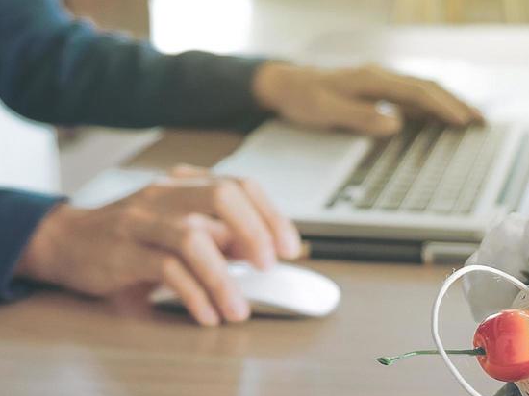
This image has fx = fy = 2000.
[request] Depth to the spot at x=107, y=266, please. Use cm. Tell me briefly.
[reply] In camera coordinates, the spot at x=107, y=266 has a depth of 117.8 cm.
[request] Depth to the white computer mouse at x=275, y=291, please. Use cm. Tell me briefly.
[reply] In camera coordinates, the white computer mouse at x=275, y=291 has a depth of 115.1 cm.
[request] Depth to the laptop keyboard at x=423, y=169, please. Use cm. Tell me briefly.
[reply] In camera coordinates, the laptop keyboard at x=423, y=169 has a depth of 136.5 cm.
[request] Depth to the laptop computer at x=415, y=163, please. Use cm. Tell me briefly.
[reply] In camera coordinates, the laptop computer at x=415, y=163 has a depth of 138.2 cm.
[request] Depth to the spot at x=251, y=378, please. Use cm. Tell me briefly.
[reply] In camera coordinates, the spot at x=251, y=378 has a depth of 108.3 cm.
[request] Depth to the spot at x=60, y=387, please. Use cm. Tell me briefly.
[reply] In camera coordinates, the spot at x=60, y=387 has a depth of 107.9 cm.
